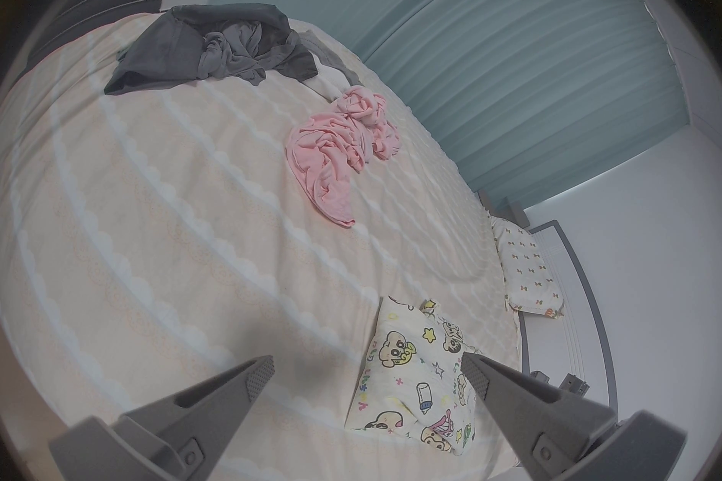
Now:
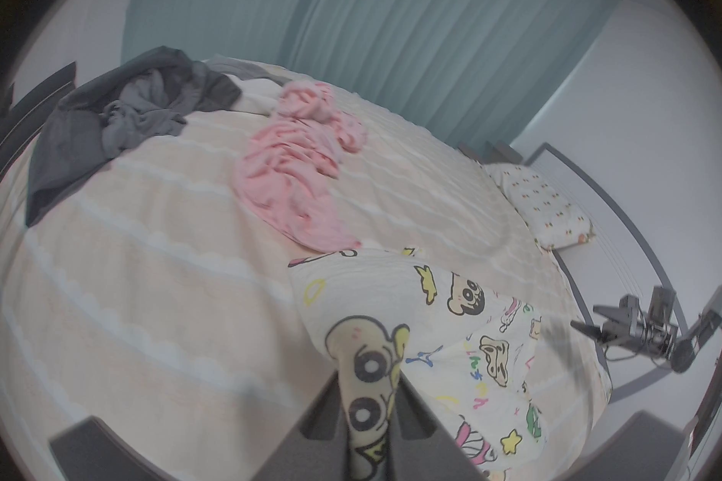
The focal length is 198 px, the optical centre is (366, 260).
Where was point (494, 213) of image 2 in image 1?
[477, 256]
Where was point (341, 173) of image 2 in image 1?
[363, 170]
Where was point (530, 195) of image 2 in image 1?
[520, 258]
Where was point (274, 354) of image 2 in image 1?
[272, 259]
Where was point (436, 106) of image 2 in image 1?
[473, 148]
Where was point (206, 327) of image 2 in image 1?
[236, 224]
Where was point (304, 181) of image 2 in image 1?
[335, 165]
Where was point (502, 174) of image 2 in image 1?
[503, 230]
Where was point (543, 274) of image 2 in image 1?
[498, 324]
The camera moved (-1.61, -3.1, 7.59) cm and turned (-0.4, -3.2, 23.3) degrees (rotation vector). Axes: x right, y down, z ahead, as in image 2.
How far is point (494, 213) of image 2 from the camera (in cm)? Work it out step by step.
In image 1: (477, 256)
Lens distortion: too large to triangulate
Estimated depth ≈ 57.7 cm
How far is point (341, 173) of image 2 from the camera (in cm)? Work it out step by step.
In image 1: (363, 170)
Lens distortion: small
With the camera's turn undone = (363, 170) rotated by (0.4, 3.2, -23.3) degrees = (338, 175)
Parallax in x = 338 − 341 = -3 px, too small to triangulate
Estimated depth ≈ 29.2 cm
